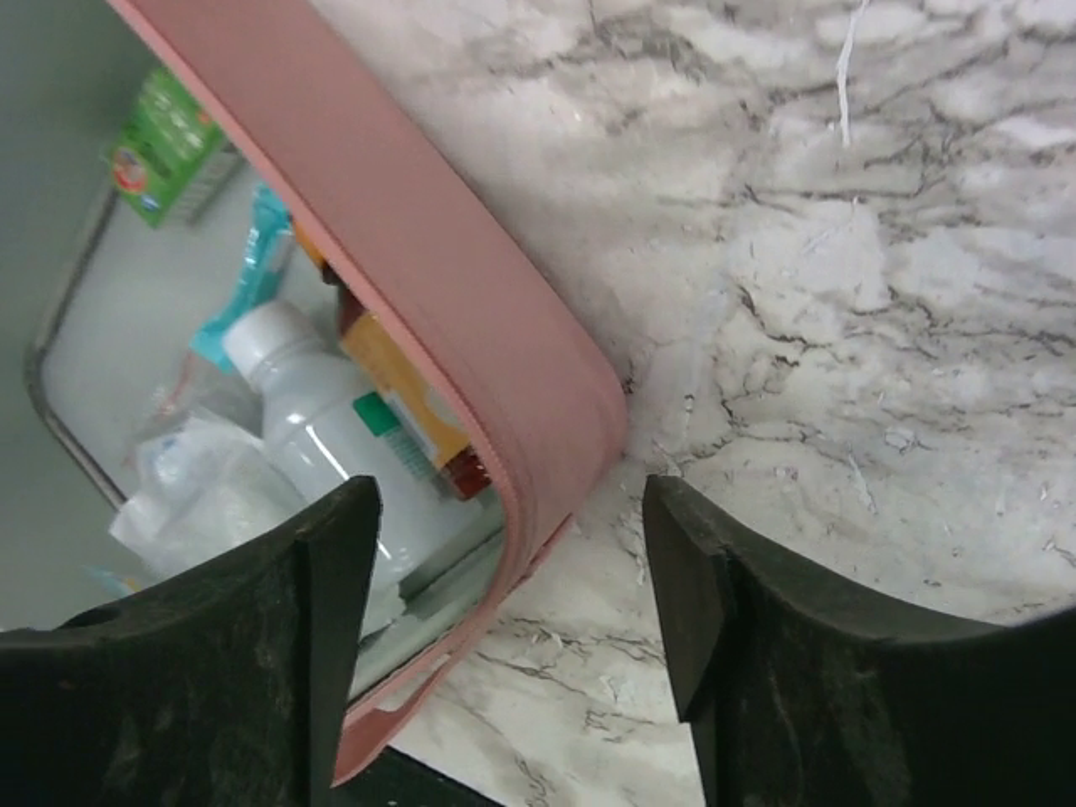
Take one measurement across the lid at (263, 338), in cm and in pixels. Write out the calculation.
Actual size: about 2.8 cm
Edges: (229, 357), (304, 317)
Size in pixels = sqrt((304 - 229)^2 + (357 - 317)^2) = 85 px
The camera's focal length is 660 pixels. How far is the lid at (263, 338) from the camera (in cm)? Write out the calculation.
Distance from the camera = focal length * actual size / size in pixels = 660 * 2.8 / 85 = 21.7 cm
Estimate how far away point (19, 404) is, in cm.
32.0
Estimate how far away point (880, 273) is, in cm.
17.9
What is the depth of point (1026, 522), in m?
0.182
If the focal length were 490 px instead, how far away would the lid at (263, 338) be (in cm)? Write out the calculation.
Distance from the camera = focal length * actual size / size in pixels = 490 * 2.8 / 85 = 16.1 cm
